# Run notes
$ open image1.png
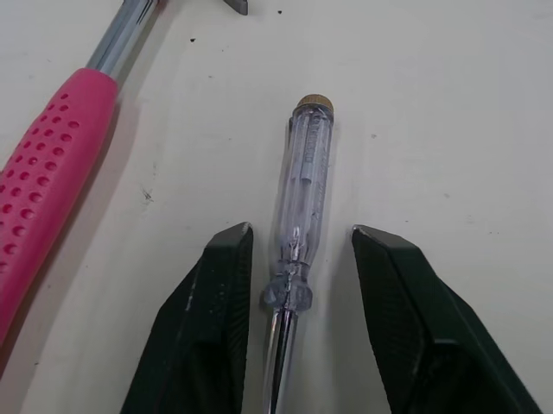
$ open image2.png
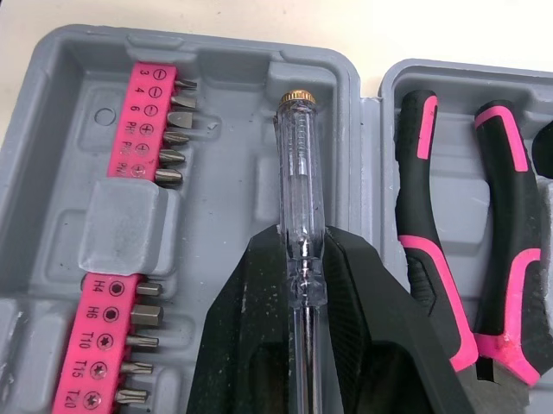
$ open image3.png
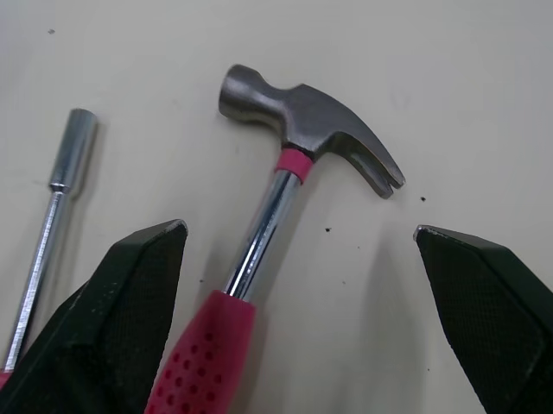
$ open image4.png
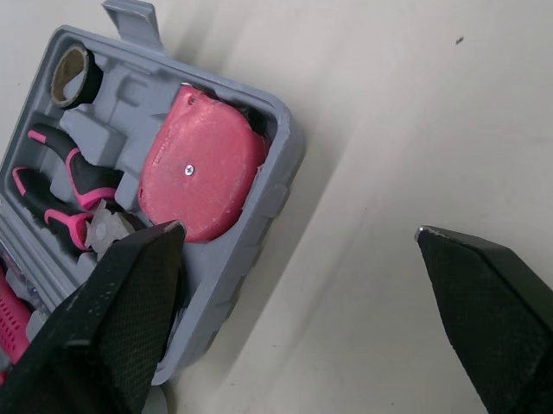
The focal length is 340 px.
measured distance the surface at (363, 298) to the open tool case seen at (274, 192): 2 inches.
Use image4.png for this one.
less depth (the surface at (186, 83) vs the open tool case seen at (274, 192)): The open tool case seen at (274, 192).
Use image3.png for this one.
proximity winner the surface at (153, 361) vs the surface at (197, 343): The surface at (153, 361).
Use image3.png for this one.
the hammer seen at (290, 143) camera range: 5 inches.
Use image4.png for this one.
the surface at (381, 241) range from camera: 4 inches.
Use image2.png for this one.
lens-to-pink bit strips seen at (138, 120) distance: 5 inches.
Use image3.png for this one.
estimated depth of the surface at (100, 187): 5 inches.
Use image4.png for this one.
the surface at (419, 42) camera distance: 4 inches.
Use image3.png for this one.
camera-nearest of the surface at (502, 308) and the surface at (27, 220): The surface at (502, 308).
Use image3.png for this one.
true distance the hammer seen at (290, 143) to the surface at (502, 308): 3 inches.
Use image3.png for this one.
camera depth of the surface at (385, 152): 5 inches.
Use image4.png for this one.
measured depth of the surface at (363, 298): 4 inches.
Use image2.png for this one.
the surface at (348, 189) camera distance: 4 inches.
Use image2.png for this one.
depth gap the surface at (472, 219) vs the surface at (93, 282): 1 inch.
